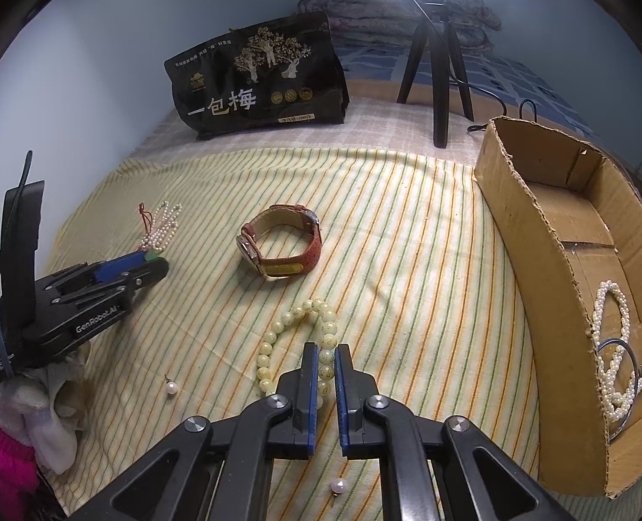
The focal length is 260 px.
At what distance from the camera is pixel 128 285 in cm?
14.8

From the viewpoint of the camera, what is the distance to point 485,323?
0.134m

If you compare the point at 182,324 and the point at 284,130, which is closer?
the point at 182,324

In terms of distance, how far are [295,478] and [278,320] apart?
0.313 feet

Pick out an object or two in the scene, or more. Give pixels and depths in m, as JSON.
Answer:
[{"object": "watch", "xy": [283, 245], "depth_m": 0.193}, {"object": "open cardboard box", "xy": [529, 250], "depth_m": 0.119}]

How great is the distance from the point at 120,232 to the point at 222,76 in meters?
0.235

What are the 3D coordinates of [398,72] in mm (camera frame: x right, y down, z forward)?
(176, -437, 470)

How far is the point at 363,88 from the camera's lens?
0.372 m

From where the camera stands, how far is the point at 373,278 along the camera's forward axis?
6.52 inches

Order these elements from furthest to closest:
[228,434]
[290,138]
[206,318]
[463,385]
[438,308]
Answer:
[290,138] → [206,318] → [438,308] → [463,385] → [228,434]

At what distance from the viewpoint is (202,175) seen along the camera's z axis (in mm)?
272

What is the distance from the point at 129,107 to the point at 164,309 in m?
0.490

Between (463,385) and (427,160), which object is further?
(427,160)

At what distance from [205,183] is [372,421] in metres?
0.273

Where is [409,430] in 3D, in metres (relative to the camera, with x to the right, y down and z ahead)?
(0.024, 0.046, 0.057)

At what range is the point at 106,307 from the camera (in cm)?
12.2

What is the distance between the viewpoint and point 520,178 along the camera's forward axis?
114 mm

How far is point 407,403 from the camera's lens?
0.119 m
